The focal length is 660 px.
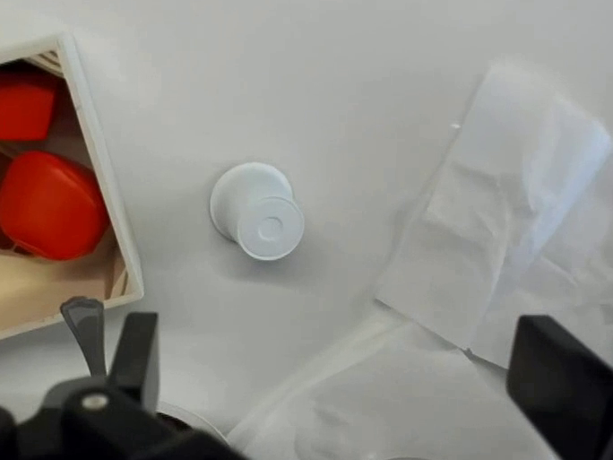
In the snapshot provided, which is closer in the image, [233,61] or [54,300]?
[54,300]

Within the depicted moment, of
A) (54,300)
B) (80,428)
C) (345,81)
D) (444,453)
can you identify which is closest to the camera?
(80,428)

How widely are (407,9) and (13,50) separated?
0.217 m

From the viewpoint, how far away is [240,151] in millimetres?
383

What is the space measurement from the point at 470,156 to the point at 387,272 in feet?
0.281

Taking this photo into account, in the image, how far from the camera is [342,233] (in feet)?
1.374

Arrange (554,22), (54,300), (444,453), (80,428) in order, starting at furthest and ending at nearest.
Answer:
(444,453)
(554,22)
(54,300)
(80,428)

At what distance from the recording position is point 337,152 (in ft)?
1.314

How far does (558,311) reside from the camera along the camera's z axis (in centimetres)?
48.0

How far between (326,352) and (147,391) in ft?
1.055

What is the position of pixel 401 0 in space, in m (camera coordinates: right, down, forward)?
(0.050, -0.127, 0.383)

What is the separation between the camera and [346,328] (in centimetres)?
44.1

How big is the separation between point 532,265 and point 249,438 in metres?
0.222

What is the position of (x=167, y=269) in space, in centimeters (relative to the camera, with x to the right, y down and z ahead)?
(-8.5, 2.4, 39.2)

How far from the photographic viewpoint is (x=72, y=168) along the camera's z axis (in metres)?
0.307

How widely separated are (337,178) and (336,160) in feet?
0.038

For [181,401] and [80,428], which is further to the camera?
[181,401]

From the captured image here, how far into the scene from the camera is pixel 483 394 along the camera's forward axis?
0.476 meters

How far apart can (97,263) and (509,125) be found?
0.255 metres

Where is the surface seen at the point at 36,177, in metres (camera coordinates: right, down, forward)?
(-0.129, -0.026, 0.301)

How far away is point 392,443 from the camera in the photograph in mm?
480

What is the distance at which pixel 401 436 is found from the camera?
1.569 ft

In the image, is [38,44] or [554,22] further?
[554,22]
